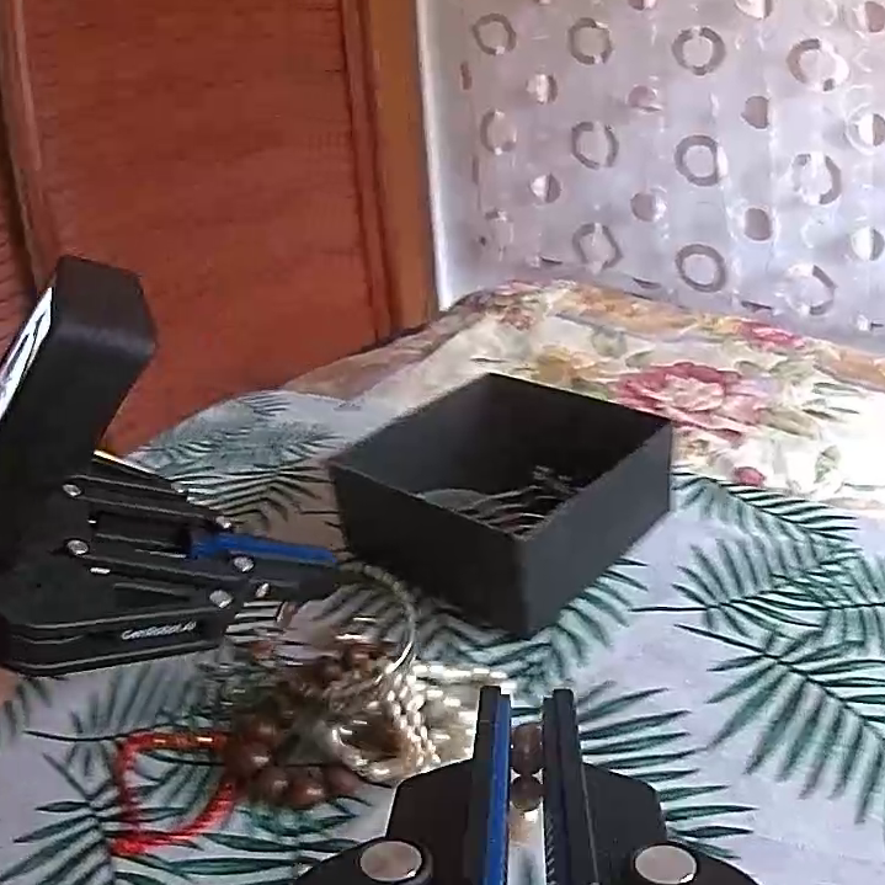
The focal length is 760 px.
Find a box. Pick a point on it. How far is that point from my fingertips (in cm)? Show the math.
Where the fingertips would meet: at (531, 735), depth ≈ 12.9 cm
Box: at (491, 437), depth ≈ 44.9 cm
Forward = object depth - fingertip depth = 44.9 - 12.9 = 32.0 cm
Right of the fingertips ≈ -2.1 cm
Down from the fingertips ≈ -8.9 cm
Straight-line distance = √(forward² + right² + down²) = √(32.0² + (-2.1)² + (-8.9)²) = 33.3 cm
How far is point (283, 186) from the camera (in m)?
1.181
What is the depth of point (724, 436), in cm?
107.5
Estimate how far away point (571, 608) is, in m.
0.350
